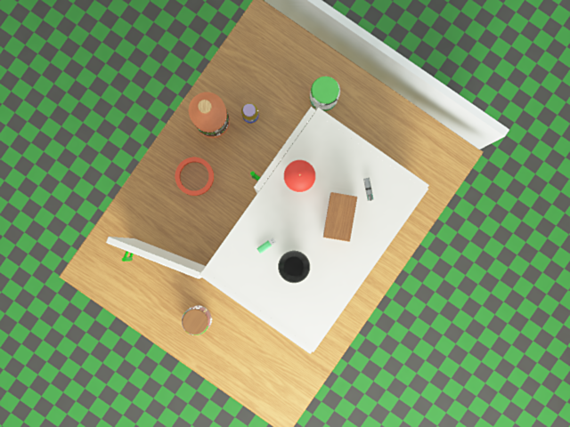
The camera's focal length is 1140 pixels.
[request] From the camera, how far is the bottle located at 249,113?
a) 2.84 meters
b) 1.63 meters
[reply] a
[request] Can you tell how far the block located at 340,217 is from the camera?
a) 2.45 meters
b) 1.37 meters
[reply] a
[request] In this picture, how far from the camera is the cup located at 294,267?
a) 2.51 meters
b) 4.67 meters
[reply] a
